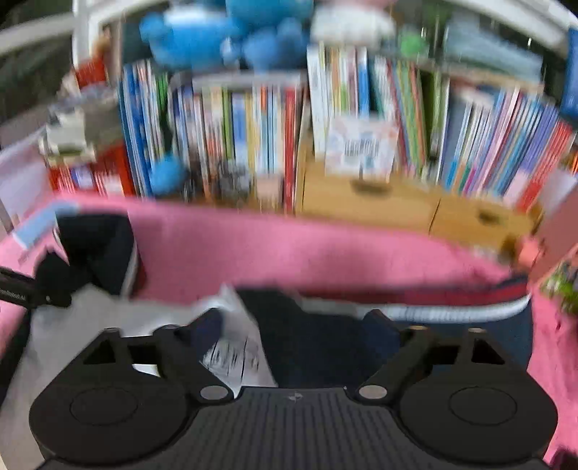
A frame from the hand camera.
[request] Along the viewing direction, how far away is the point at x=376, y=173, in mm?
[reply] 421 mm
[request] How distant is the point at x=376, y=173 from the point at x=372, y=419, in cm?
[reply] 42.4 cm
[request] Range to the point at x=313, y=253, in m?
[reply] 0.404 m
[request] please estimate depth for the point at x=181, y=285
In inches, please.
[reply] 13.5 in
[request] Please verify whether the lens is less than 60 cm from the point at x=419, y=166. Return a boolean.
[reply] True
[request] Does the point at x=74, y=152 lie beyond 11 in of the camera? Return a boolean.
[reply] True
